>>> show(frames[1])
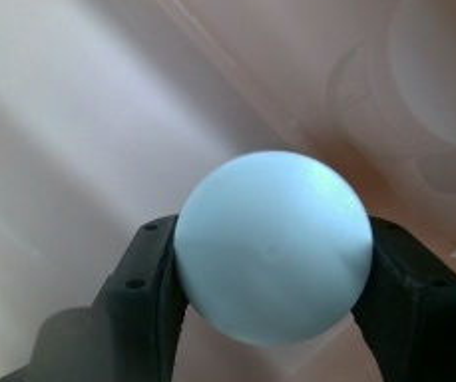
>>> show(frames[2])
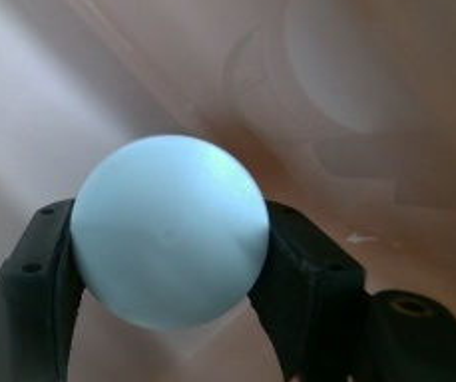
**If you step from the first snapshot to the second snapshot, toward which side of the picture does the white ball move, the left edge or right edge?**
left edge

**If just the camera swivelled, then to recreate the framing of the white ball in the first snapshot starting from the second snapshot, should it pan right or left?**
left

